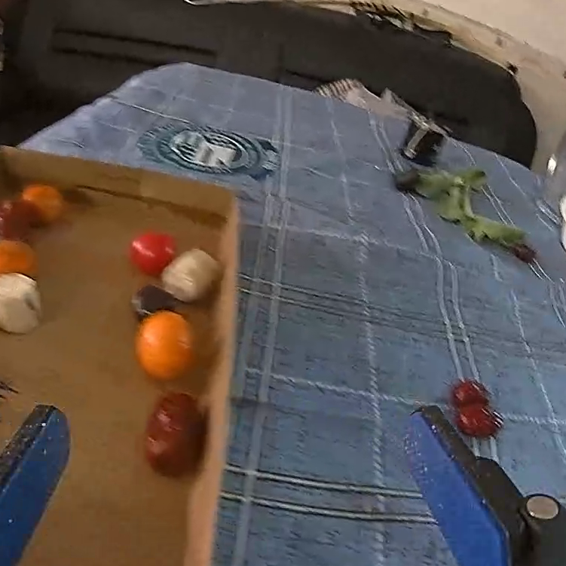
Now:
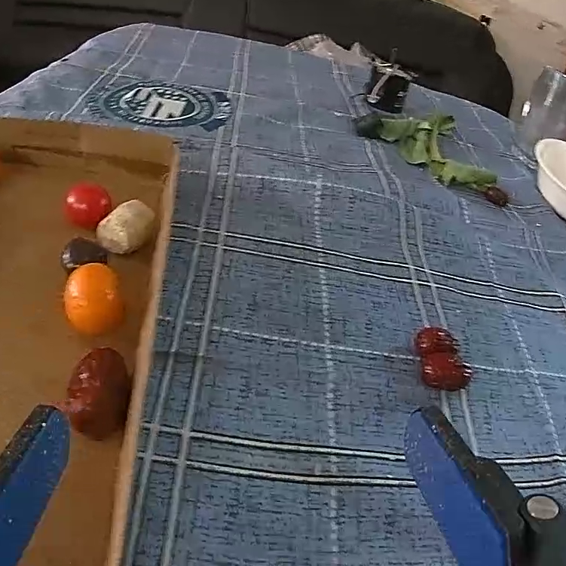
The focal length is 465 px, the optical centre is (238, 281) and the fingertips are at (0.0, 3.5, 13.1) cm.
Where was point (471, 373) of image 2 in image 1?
[500, 422]
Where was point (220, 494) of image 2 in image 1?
[281, 527]
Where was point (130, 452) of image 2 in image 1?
[205, 491]
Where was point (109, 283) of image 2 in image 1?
[183, 331]
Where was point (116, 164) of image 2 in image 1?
[175, 211]
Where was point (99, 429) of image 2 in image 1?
[175, 468]
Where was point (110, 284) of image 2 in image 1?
[184, 333]
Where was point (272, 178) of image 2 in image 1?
[322, 233]
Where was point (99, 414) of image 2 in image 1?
[175, 454]
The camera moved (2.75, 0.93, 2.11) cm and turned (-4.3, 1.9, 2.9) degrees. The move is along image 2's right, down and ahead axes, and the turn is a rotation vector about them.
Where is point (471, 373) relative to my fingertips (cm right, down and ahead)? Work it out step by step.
Match in image 1: (500, 422)
Lens distortion: too large to triangulate
Depth by eye ~ 24.4 cm
Right of the camera ~ 13.6 cm
Down from the camera ~ 5.4 cm
From the fingertips = (right, down, depth) - fingertips = (13.6, 5.4, 24.4) - (0.0, 3.5, 13.1) = (13.6, 1.9, 11.3) cm
Would closing now pinch that exact spot? no
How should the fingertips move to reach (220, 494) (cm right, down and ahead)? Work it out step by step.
Match in image 1: (281, 527)
Lens distortion: too large to triangulate
Depth by eye ~ 18.6 cm
Right of the camera ~ -0.8 cm
Down from the camera ~ 9.2 cm
From the fingertips = (right, down, depth) - fingertips = (-0.8, 9.2, 18.6) - (0.0, 3.5, 13.1) = (-0.8, 5.7, 5.5) cm
Would closing now pinch that exact spot? no
